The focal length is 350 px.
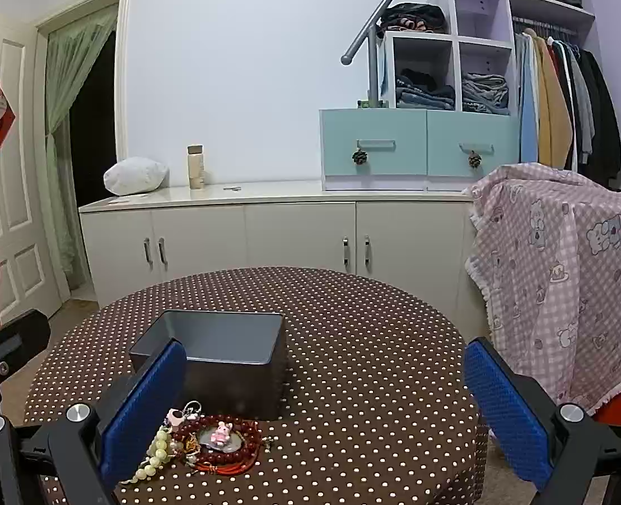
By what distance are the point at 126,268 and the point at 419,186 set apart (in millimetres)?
1188

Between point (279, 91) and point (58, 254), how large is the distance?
188.6cm

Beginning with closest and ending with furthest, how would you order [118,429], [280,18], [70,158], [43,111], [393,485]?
[118,429]
[393,485]
[280,18]
[43,111]
[70,158]

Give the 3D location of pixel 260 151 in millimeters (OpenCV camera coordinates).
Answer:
(-236, -468, 1547)

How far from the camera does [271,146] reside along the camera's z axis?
1535 millimetres

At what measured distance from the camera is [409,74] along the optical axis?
1250 millimetres

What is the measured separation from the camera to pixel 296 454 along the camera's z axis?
0.844 ft

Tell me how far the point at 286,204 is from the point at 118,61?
1351 millimetres

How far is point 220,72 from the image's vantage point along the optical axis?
1450mm

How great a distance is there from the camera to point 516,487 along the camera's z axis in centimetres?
67.2

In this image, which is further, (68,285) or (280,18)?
(68,285)

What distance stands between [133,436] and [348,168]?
1168 mm

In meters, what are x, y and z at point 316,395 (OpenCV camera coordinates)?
(0.005, 0.144, 0.329)

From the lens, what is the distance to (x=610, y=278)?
61.9 cm

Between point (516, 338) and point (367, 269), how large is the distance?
549mm

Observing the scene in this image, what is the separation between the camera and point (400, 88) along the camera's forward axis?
1088 mm

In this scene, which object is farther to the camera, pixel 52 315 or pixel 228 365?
pixel 52 315

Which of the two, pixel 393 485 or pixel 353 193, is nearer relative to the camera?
pixel 393 485

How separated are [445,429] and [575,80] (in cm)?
135.7

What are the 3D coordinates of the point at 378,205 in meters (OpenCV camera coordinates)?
(0.220, -0.153, 1.107)

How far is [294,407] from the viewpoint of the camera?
1.029 ft

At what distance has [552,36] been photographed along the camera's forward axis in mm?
1040

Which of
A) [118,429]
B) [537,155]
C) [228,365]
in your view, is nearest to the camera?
[118,429]
